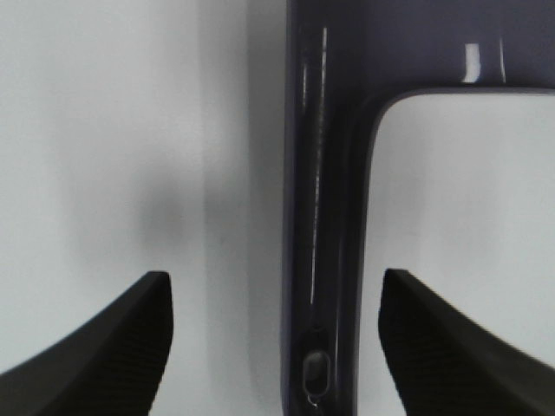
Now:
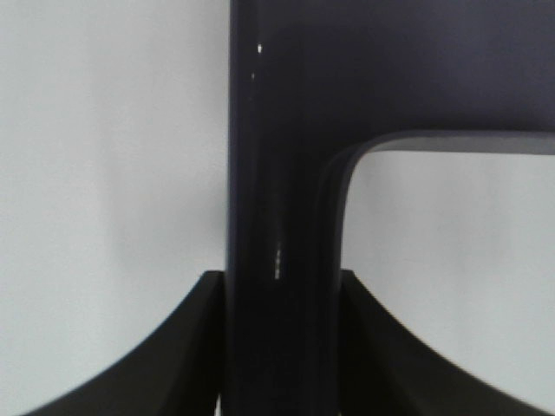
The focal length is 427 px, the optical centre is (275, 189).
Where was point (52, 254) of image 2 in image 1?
[16, 230]
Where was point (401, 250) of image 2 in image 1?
[406, 223]
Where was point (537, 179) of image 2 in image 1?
[552, 146]
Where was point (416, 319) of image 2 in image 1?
hidden
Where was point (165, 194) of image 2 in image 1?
[146, 162]
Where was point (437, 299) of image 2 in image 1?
[443, 275]
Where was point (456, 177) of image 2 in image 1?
[468, 143]
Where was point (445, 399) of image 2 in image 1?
on the gripper
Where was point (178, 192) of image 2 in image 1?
[161, 160]
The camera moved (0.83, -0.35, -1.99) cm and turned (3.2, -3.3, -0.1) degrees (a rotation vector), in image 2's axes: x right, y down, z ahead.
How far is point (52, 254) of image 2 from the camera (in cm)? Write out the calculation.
In image 1: (16, 230)
Lens distortion: small
Corrected for the turn = (16, 230) rotated by (-3.2, 3.3, 0.1) degrees = (47, 252)
Parallax in x = 47 − 52 = -5 px, too small to triangulate
Estimated depth ≈ 19.2 cm
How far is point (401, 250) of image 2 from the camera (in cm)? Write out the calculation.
In image 1: (406, 223)
Lens distortion: small
Corrected for the turn = (406, 223) rotated by (-3.2, 3.3, 0.1) degrees = (434, 248)
Parallax in x = 434 − 401 = 33 px
Pixels from centre = 434 − 275 = 159 px
Depth = (focal length × move right − pixels from centre × move ahead) / parallax = (427 × 0.83 − 159 × (-1.99)) / 33 = (354.41 − (-316.41)) / 33 = 670.82 / 33 = 20.3 cm
